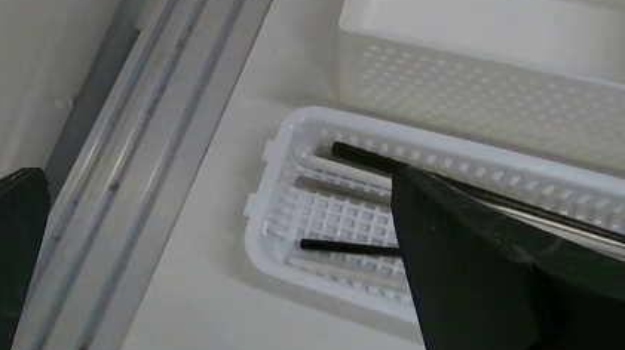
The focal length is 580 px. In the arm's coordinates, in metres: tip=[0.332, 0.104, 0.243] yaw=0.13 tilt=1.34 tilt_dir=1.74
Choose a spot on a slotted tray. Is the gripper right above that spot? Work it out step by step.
Slotted tray: pixel (311, 215)
Spot straight below the gripper: (287, 302)
Error right in the picture ≈ 0.017 m
Error up in the picture ≈ 0.052 m
Picture right, in the arm's axes = (cos(yaw), sin(yaw)) = (cos(0.13), sin(0.13)) = (0.992, 0.130)
Picture up, in the arm's axes = (-sin(yaw), cos(yaw)) = (-0.130, 0.992)
Move = error right · picture right + error up · picture up = 0.017 · (0.992, 0.130) + 0.052 · (-0.130, 0.992) = (0.010, 0.054) m
Goal = tip + move = (0.332, 0.104) + (0.010, 0.054) = (0.342, 0.158) m
Distance to move = √(0.010² + 0.054²) = 0.055 m
Lined up (within 0.02 m)? 0.055 ≥ 0.02, so no
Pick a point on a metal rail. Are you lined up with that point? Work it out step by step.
Metal rail: pixel (189, 94)
Spot straight below the gripper: (287, 302)
Error right in the picture ≈ -0.069 m
Error up in the picture ≈ 0.153 m
Picture right, in the arm's axes = (cos(yaw), sin(yaw)) = (cos(0.13), sin(0.13)) = (0.992, 0.130)
Picture up, in the arm's axes = (-sin(yaw), cos(yaw)) = (-0.130, 0.992)
Move = error right · picture right + error up · picture up = -0.069 · (0.992, 0.130) + 0.153 · (-0.130, 0.992) = (-0.088, 0.143) m
Goal = tip + move = (0.332, 0.104) + (-0.088, 0.143) = (0.244, 0.247) m
Distance to move = √((-0.088)² + 0.143²) = 0.168 m
Lined up (within 0.02 m)? 0.168 ≥ 0.02, so no
